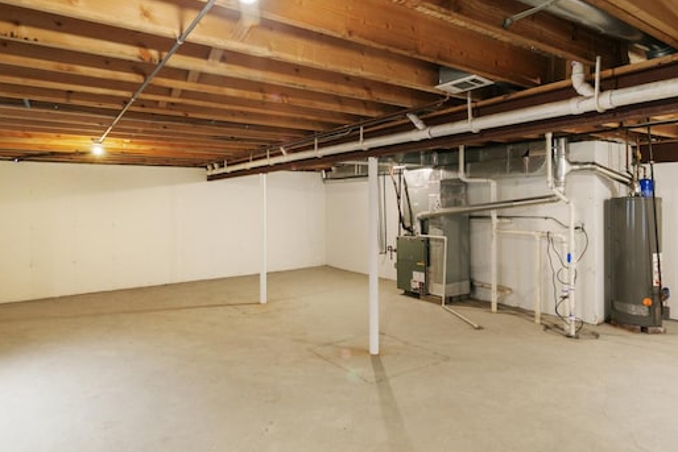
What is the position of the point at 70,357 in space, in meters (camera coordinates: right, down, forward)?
(-2.49, 1.22, 3.53)

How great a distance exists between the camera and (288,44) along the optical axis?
2.03 m

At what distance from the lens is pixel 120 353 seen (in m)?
3.64

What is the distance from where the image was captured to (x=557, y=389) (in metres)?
3.01

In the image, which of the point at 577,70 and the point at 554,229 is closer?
the point at 577,70

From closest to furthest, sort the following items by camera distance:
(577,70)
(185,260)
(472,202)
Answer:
1. (577,70)
2. (472,202)
3. (185,260)

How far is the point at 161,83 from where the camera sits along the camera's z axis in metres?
2.37

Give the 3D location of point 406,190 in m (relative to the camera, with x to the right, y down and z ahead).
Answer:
(1.02, -0.54, 6.26)

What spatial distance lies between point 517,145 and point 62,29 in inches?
188

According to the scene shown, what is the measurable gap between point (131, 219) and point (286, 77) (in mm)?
5503

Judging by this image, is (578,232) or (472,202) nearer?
(578,232)

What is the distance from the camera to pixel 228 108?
9.62 feet

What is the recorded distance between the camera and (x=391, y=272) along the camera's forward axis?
7483 millimetres

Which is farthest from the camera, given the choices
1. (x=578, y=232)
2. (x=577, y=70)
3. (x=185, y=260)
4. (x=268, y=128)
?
(x=185, y=260)

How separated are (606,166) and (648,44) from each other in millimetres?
2965

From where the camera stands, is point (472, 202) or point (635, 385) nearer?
point (635, 385)

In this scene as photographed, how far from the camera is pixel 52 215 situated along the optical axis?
6023mm

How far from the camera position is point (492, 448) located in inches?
89.3

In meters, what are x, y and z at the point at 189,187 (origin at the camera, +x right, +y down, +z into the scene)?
(-2.79, -0.71, 7.33)

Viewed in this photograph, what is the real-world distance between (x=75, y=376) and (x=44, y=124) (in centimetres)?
219

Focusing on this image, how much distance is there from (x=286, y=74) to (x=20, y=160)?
547 cm

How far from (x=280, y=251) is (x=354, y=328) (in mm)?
4269

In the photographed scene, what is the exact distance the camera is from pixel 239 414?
8.49ft
